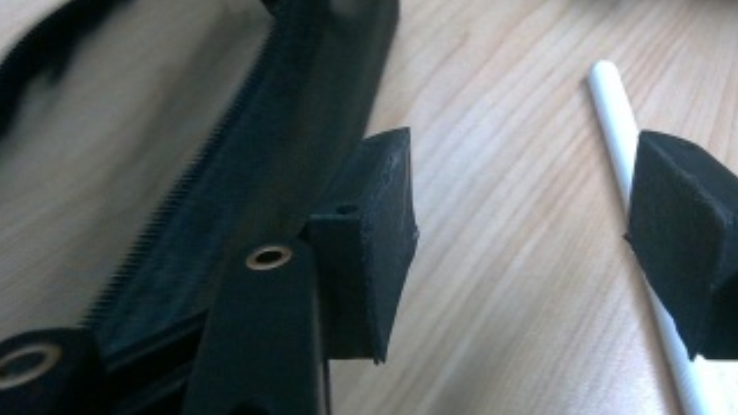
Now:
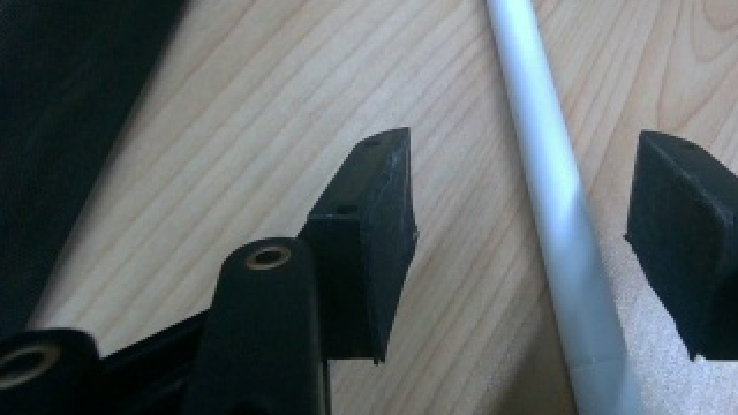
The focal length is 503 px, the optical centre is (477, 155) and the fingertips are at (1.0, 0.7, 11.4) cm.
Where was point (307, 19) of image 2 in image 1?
[461, 106]
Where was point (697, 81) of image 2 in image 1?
out of view
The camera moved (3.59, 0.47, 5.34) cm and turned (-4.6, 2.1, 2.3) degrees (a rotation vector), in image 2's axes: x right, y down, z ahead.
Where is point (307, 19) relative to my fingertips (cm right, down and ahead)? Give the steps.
In image 1: (461, 106)
Lens distortion: small
Without the rotation = (461, 106) rotated by (4.6, -2.1, -2.3) degrees = (439, 66)
Disparity in x = 439 - 307 = 132 px
Pixels from centre = 439 - 477 = -38 px
Depth = (focal length × move right - pixels from centre × move ahead) / disparity = (503 × 3.59 - (-38) × 5.34) / 132 = (1805.77 - (-202.92)) / 132 = 2008.69 / 132 = 15.2 cm
Right of the camera = (x - centre x) × depth / focal length = (307 - 477) × 15.2 / 503 = -5.1 cm
Down from the camera = (y - centre y) × depth / focal length = (19 - 155) × 15.2 / 503 = -4.1 cm
Offset = (right, down, depth) - fingertips = (-5.1, -4.1, 15.2) - (1.0, 0.7, 11.4) = (-6.1, -4.8, 3.8) cm
Between the fingers? no
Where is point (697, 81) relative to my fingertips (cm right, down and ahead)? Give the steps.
In image 1: out of view, so can't triangulate
Depth by eye ≈ 14.6 cm
Right of the camera = (x - centre x) × depth / focal length = (697 - 477) × 14.6 / 503 = 6.4 cm
Down from the camera = (y - centre y) × depth / focal length = (81 - 155) × 14.6 / 503 = -2.1 cm
Offset = (right, down, depth) - fingertips = (6.4, -2.1, 14.6) - (1.0, 0.7, 11.4) = (5.4, -2.8, 3.2) cm
Between the fingers? no
